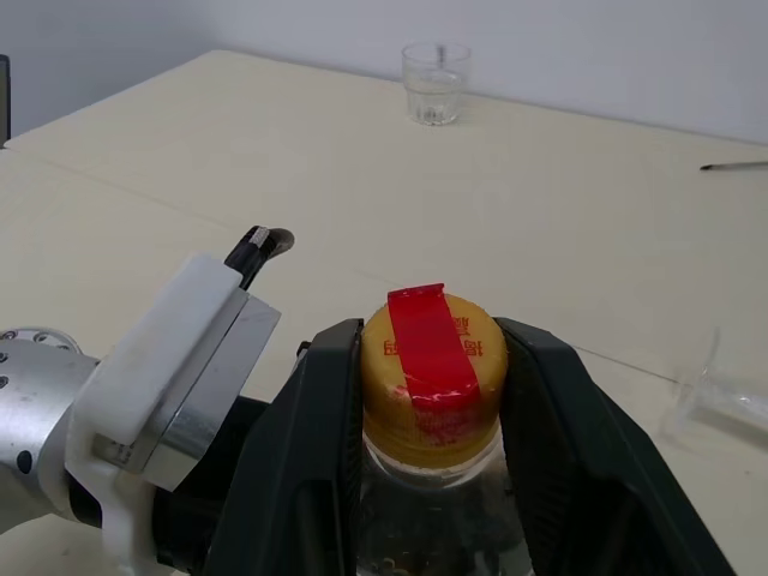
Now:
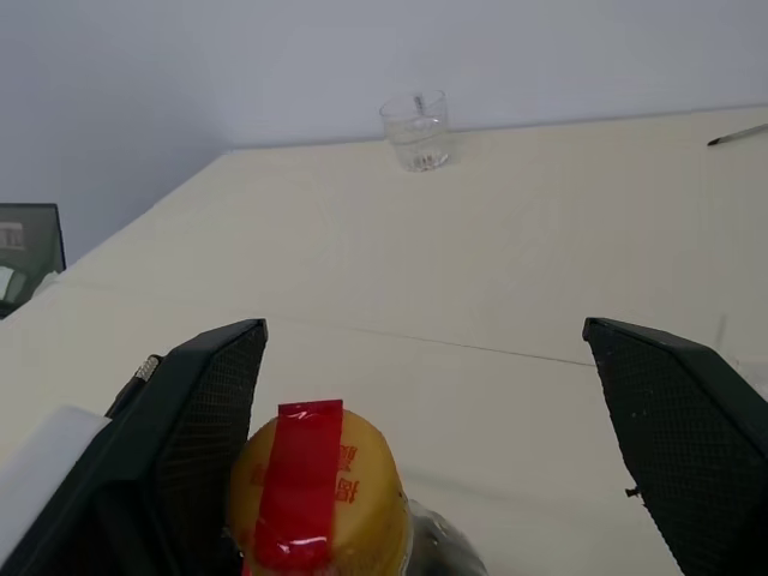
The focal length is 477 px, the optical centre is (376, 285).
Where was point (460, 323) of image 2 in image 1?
[458, 283]
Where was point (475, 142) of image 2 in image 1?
[485, 109]
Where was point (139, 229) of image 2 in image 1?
[111, 112]
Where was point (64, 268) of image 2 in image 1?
[8, 137]
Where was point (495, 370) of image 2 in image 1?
hidden
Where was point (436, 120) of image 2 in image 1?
[454, 77]
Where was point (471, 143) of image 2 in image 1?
[480, 109]
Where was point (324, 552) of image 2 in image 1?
on the gripper
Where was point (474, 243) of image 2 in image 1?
[477, 209]
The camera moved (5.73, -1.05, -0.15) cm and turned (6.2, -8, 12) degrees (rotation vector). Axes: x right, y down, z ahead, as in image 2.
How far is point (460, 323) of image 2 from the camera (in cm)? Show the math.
In image 1: (458, 283)
Lens distortion: small
Corrected for the turn = (458, 283) rotated by (-6.2, 8, -12) degrees = (532, 310)
Parallax in x = 532 - 460 = 72 px
Pixels from centre = 532 - 376 = 156 px
Depth = (focal length * move right - pixels from centre * move ahead) / parallax = (477 * 5.73 - 156 * (-0.15)) / 72 = (2733.21 - (-23.4)) / 72 = 2756.61 / 72 = 38.3 cm
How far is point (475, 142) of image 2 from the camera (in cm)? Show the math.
In image 1: (485, 109)
Lens distortion: small
Corrected for the turn = (485, 109) rotated by (-6.2, 8, -12) degrees = (518, 135)
Parallax in x = 518 - 475 = 43 px
Pixels from centre = 518 - 376 = 142 px
Depth = (focal length * move right - pixels from centre * move ahead) / parallax = (477 * 5.73 - 142 * (-0.15)) / 43 = (2733.21 - (-21.3)) / 43 = 2754.51 / 43 = 64.1 cm
